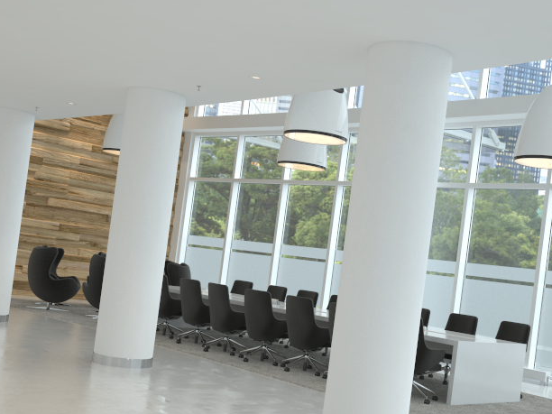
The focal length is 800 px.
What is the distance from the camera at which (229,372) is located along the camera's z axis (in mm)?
9424

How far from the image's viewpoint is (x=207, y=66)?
7.65 m

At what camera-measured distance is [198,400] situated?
7.29 m

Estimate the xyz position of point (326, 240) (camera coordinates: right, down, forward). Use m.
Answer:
(1.06, 0.70, 16.56)

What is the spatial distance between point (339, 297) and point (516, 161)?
17.3 feet

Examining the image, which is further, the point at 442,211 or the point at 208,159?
the point at 208,159

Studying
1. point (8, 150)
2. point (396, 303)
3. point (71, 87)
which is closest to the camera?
point (396, 303)

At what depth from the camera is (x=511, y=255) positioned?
43.7 ft

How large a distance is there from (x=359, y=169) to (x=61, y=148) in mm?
12947

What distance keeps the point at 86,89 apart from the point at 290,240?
833 cm

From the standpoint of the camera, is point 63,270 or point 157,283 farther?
point 63,270

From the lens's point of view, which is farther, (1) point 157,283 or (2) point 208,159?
(2) point 208,159

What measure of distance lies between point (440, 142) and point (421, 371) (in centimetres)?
354

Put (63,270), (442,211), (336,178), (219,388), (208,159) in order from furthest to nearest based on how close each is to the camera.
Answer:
(208,159), (63,270), (336,178), (442,211), (219,388)

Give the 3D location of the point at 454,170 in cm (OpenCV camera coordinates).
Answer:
(324, -65, 1449)

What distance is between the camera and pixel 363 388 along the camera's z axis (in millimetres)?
5806

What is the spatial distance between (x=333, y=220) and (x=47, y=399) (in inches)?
404

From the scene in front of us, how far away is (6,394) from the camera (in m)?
6.55

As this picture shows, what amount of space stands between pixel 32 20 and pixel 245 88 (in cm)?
231

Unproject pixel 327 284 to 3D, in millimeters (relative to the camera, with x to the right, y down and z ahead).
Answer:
(1060, 1585, 16232)

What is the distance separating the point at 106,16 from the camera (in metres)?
6.47

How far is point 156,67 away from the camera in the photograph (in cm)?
797

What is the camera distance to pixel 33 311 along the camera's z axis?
45.6 ft
